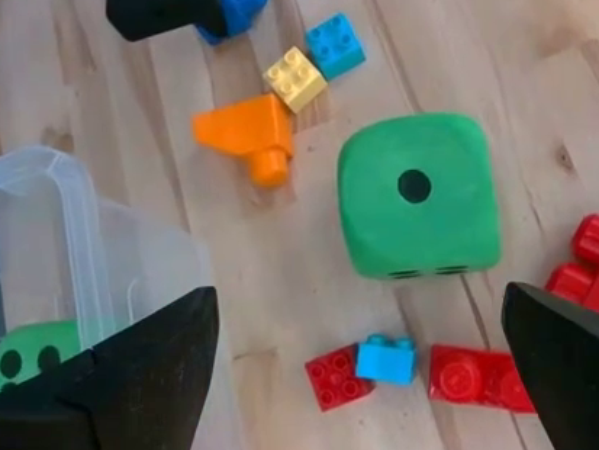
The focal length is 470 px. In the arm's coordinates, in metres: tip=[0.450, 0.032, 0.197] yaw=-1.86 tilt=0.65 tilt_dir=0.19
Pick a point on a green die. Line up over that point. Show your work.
Green die: at (416, 195)
Going straight down, the gripper lands at: (450, 321)
Error right in the picture ≈ -0.007 m
Error up in the picture ≈ 0.061 m
Picture right, in the arm's axes = (cos(yaw), sin(yaw)) = (cos(-1.86), sin(-1.86)) = (-0.285, -0.958)
Picture up, in the arm's axes = (-sin(yaw), cos(yaw)) = (0.958, -0.285)
Move = error right * picture right + error up * picture up = -0.007 * (-0.285, -0.958) + 0.061 * (0.958, -0.285) = (0.060, -0.011) m
Goal = tip + move = (0.450, 0.032) + (0.060, -0.011) = (0.510, 0.021) m
Distance to move = sqrt(0.060^2 + (-0.011)^2) = 0.061 m
Lined up before the move (within 0.02 m)? 0.061 >= 0.02, so no
